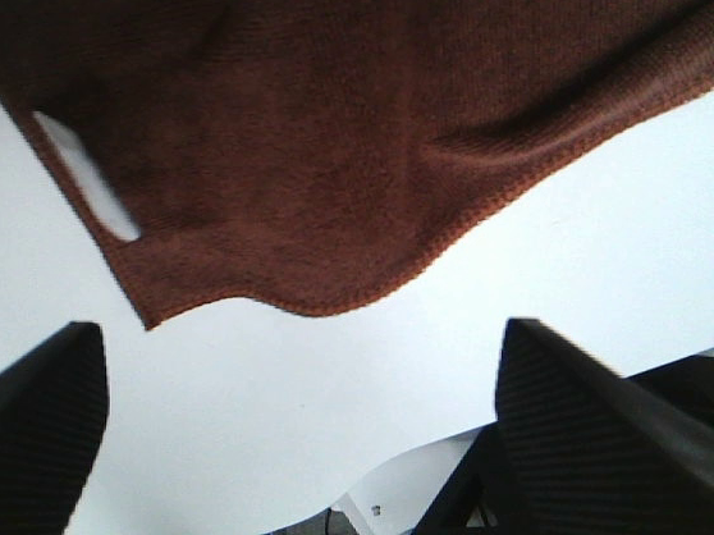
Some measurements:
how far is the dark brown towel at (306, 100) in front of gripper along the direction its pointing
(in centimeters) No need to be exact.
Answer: About 4 centimeters along the axis.
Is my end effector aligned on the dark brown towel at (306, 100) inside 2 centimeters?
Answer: No
